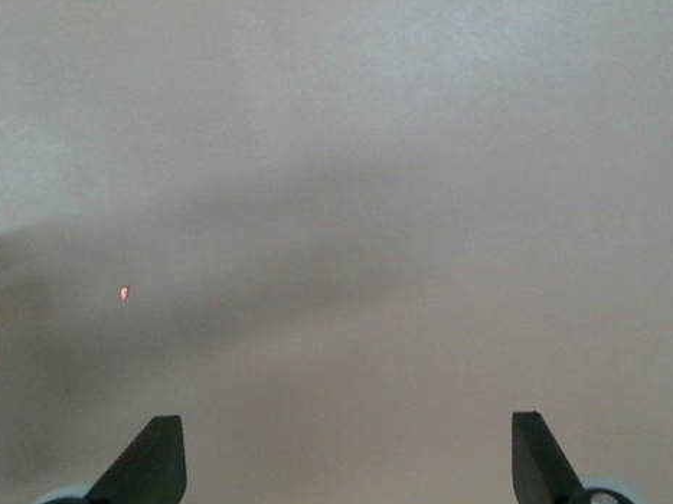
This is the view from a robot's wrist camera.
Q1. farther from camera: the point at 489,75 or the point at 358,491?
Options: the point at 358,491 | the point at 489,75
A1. the point at 358,491

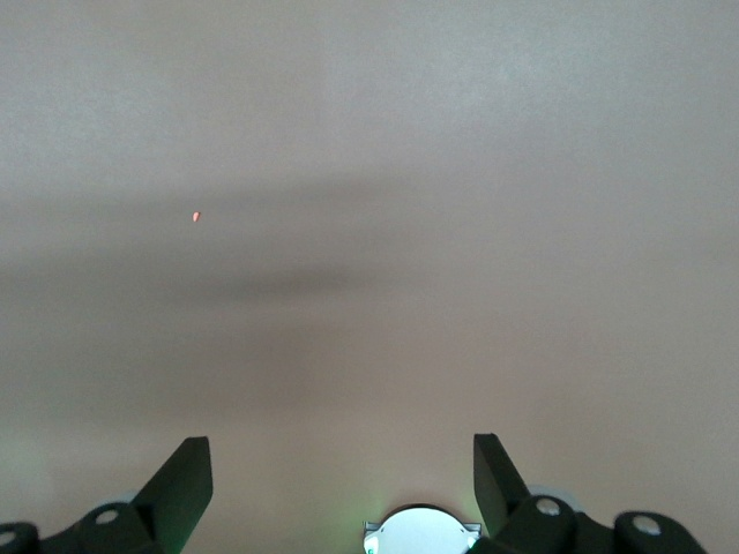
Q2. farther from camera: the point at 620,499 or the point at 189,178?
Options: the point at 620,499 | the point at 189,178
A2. the point at 620,499

